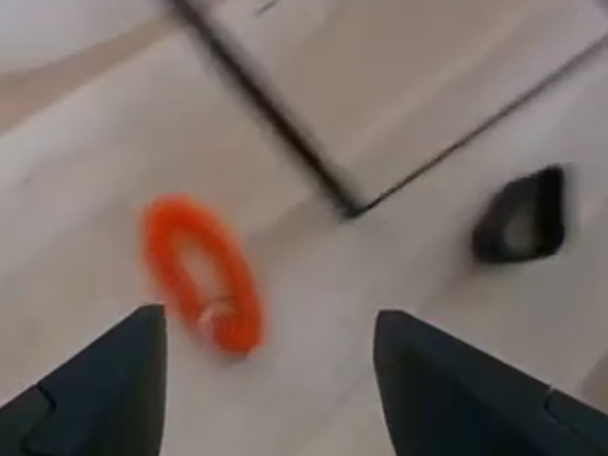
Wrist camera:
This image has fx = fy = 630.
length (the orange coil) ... 6.4 cm.
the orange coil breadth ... 3.2 cm.
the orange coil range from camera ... 23.6 cm.
